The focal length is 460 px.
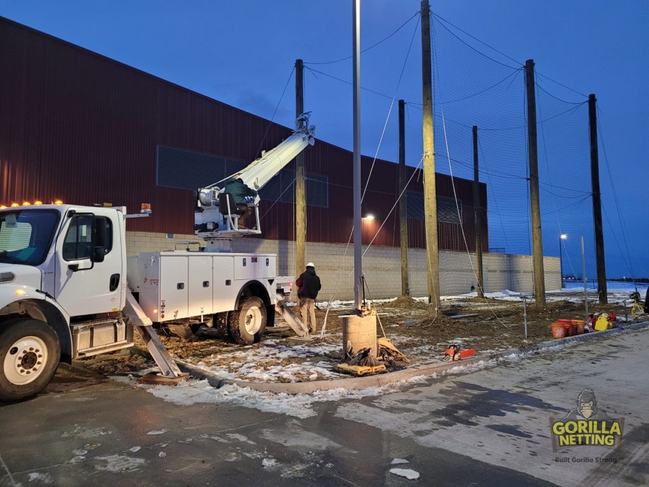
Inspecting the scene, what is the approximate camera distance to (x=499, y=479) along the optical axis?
156 inches

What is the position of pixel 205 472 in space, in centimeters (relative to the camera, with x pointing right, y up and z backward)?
(-107, -205, -410)

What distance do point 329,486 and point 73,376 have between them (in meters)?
5.95

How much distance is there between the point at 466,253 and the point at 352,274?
13.0 meters

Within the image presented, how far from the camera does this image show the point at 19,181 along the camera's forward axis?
589 inches

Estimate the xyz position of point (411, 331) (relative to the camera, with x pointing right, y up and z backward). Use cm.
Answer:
(249, -254, -1312)

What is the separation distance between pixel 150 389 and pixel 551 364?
24.4 feet

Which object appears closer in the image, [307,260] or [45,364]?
[45,364]

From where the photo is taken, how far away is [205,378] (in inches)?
297

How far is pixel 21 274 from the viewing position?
6.30m

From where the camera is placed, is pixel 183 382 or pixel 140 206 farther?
pixel 140 206

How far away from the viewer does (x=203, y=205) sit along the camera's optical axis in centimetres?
1174

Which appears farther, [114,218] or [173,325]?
[173,325]

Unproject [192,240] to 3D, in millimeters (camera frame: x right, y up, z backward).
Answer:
(-5501, 146, -19094)

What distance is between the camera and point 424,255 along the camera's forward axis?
31203 millimetres

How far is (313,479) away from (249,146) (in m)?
19.0

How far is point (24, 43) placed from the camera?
596 inches

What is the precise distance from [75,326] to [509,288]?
1457 inches

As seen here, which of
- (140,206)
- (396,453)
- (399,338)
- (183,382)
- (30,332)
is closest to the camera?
(396,453)

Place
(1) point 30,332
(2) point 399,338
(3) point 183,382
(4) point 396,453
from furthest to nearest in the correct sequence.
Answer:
(2) point 399,338 → (3) point 183,382 → (1) point 30,332 → (4) point 396,453

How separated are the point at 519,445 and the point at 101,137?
1692cm

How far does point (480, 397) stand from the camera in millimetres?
6613

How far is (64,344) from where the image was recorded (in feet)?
22.5
